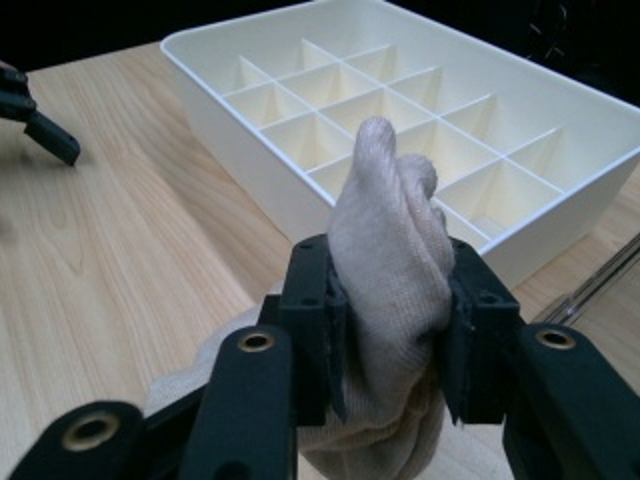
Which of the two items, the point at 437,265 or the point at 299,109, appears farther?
the point at 299,109

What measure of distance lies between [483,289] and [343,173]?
0.199m

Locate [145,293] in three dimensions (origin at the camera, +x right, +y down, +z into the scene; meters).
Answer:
(-0.102, 0.031, 0.260)

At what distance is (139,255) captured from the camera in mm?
281

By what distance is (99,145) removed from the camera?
0.373 metres

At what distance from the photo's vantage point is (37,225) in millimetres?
304

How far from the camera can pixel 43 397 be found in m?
0.217

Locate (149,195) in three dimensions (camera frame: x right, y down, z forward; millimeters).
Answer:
(-124, -33, 324)

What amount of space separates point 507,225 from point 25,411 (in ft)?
0.941

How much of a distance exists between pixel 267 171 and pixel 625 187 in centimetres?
27.0

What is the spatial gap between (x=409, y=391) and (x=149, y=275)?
0.730 ft

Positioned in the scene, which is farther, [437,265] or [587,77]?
[587,77]

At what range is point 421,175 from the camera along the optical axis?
0.088 m

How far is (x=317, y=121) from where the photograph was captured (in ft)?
1.006

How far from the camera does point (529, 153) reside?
0.908ft

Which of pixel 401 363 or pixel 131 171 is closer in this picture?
pixel 401 363

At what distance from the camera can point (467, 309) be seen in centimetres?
7.3
